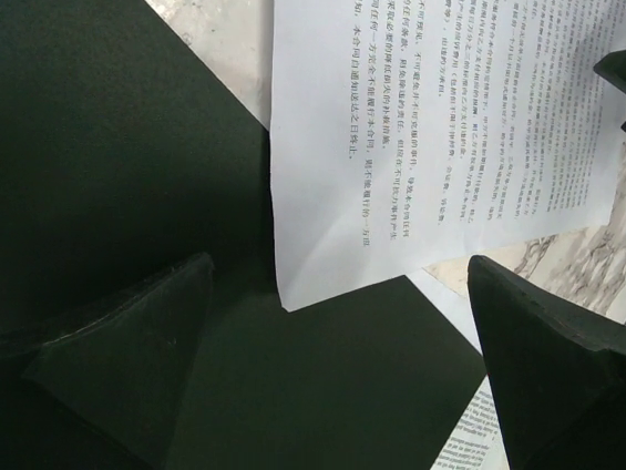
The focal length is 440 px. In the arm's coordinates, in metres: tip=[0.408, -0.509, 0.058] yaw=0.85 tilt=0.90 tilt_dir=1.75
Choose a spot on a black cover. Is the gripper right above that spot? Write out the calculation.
Black cover: pixel (133, 160)
Going straight down, the gripper lands at: (292, 243)
Gap right in the picture: about -0.055 m
Gap up in the picture: about 0.037 m
Picture right, in the arm's axes = (cos(yaw), sin(yaw)) = (cos(0.85), sin(0.85)) = (0.660, 0.751)
Picture up, in the arm's axes = (-sin(yaw), cos(yaw)) = (-0.751, 0.660)
Move = gap right * picture right + gap up * picture up = -0.055 * (0.660, 0.751) + 0.037 * (-0.751, 0.660) = (-0.064, -0.017) m
Target = tip + move = (0.408, -0.509) + (-0.064, -0.017) = (0.344, -0.526) m
Distance to move = sqrt((-0.064)^2 + (-0.017)^2) = 0.066 m
Lined up (within 0.02 m)? 0.066 >= 0.02, so no
